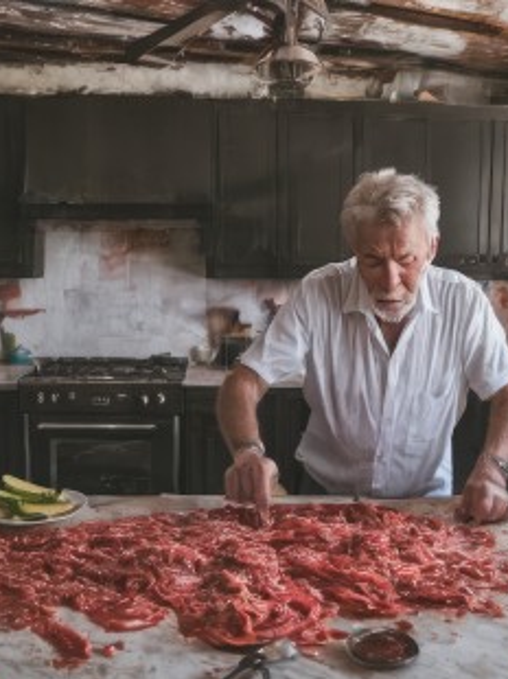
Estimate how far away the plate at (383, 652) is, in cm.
156.1
